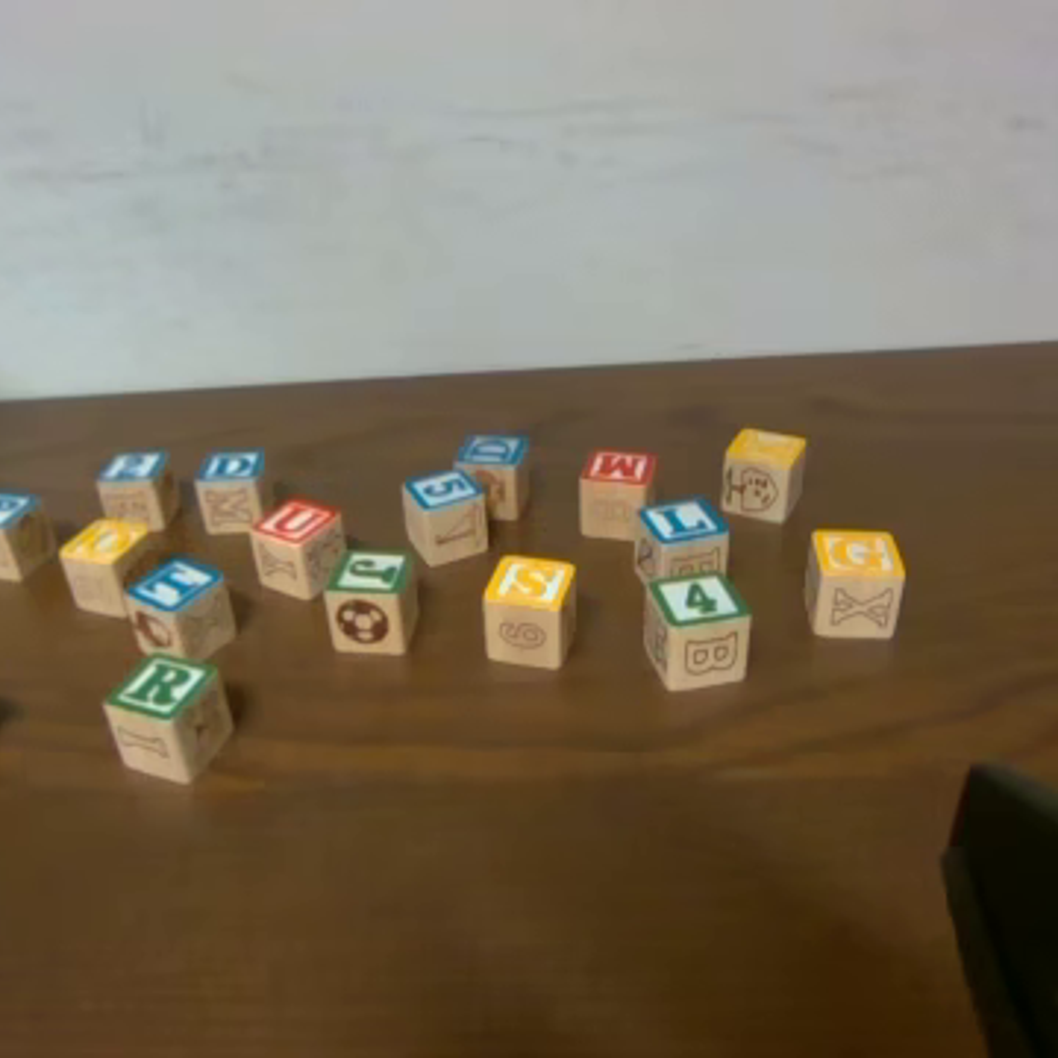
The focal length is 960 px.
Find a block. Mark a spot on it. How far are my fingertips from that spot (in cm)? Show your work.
Where the fingertips would meet: pixel (441, 874), depth ≈ 9.5 cm
Block: pixel (168, 709), depth ≈ 32.0 cm
Ahead = object depth - fingertip depth = 32.0 - 9.5 = 22.5 cm
Right of the fingertips ≈ -9.2 cm
Down from the fingertips ≈ 2.7 cm
Distance = sqrt(ahead^2 + right^2 + down^2) = sqrt(22.5^2 + (-9.2)^2 + 2.7^2) = 24.5 cm
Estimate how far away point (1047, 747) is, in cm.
31.1
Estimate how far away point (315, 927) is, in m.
0.28
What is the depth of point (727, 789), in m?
0.31
